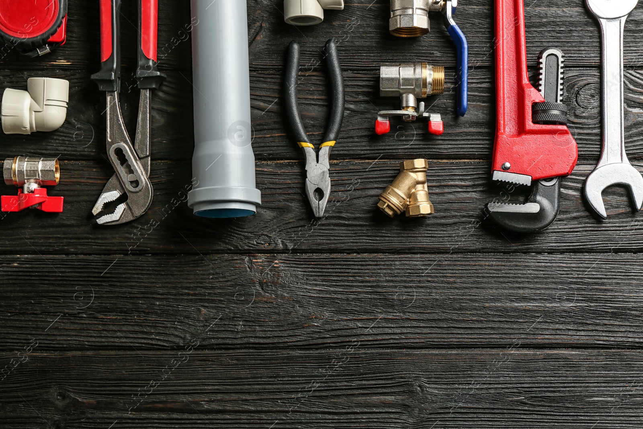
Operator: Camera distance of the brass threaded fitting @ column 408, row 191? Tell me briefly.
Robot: Around 60.5 centimeters.
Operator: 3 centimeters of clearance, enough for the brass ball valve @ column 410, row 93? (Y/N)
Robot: N.
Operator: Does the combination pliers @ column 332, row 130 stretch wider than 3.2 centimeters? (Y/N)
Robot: Y.
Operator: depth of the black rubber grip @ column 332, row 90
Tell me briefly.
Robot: 61.6 centimeters, roughly.
